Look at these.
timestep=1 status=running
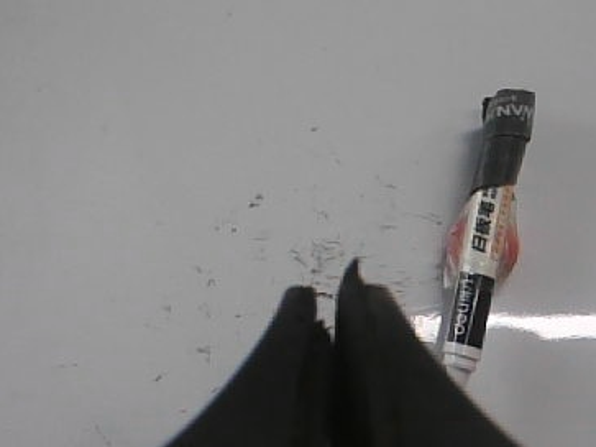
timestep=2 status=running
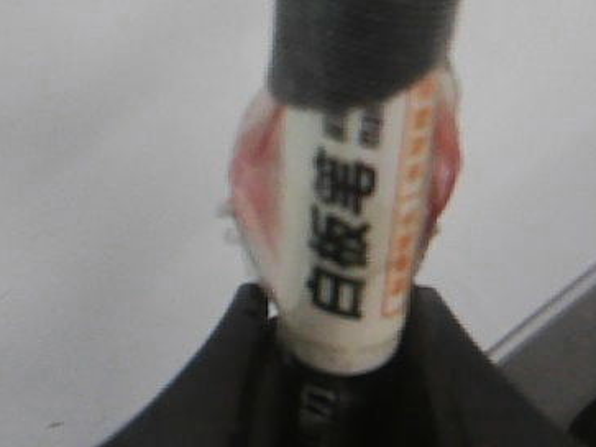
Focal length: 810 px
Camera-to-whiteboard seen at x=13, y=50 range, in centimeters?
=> 18.2 cm
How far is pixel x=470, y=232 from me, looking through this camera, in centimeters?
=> 30.0 cm
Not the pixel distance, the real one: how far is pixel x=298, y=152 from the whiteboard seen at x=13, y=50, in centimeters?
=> 11.8 cm
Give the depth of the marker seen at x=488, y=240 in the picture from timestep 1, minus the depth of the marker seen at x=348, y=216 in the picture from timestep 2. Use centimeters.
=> 22.9 cm
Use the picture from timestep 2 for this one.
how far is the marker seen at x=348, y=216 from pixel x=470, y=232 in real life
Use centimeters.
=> 22.1 cm
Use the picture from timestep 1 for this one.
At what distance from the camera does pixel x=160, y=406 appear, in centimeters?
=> 34.0 cm
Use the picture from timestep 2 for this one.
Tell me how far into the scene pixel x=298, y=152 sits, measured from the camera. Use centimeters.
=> 8.6 cm
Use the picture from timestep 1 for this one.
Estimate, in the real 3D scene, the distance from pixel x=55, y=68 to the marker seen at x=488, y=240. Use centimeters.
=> 21.0 cm
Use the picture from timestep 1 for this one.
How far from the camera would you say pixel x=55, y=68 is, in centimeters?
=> 37.4 cm
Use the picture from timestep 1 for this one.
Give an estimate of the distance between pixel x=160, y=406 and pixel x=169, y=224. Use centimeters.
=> 7.5 cm
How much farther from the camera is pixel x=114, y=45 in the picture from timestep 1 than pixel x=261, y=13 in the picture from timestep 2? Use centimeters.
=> 17.1 cm
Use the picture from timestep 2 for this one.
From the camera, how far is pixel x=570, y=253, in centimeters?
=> 34.1 cm
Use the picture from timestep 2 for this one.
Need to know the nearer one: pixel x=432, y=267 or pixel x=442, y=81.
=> Pixel x=442, y=81
